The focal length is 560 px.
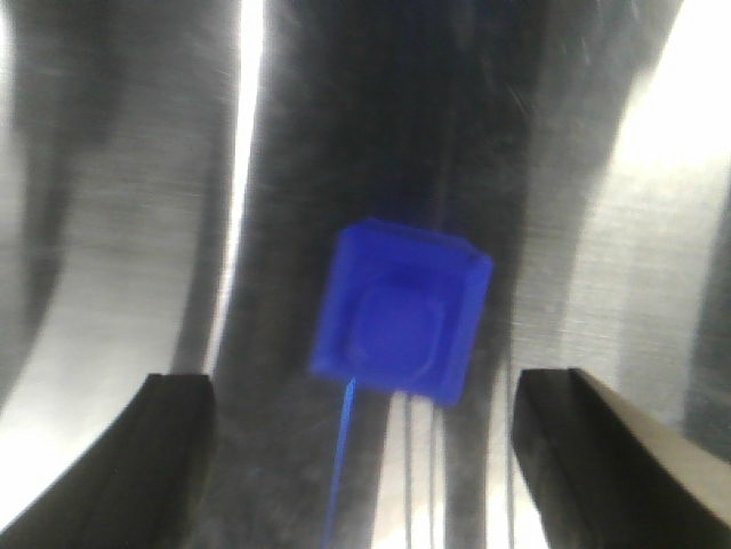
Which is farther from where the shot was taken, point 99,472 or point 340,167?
point 340,167

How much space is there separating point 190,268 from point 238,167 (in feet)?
0.151

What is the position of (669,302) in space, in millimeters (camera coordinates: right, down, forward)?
(118, 18, 223)

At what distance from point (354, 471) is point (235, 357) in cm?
6.9

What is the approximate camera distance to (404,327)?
0.176 metres

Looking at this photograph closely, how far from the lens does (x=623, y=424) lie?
0.086m

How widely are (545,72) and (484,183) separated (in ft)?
0.155

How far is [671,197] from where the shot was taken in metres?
0.220

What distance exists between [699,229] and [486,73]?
10.2 centimetres

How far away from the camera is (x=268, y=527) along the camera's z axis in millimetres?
243

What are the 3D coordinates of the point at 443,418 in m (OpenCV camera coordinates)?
(0.032, 0.067, 0.233)

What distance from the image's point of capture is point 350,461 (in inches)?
9.38

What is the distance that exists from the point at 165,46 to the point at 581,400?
204 millimetres

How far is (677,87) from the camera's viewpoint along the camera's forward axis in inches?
8.49

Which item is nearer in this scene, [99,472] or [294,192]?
[99,472]

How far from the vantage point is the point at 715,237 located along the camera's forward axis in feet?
0.720

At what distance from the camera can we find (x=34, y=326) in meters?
0.238

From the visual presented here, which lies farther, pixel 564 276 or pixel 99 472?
pixel 564 276

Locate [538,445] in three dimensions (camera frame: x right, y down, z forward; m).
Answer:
(0.029, 0.032, 0.097)

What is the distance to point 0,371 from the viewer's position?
0.792 ft

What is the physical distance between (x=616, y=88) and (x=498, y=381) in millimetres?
123
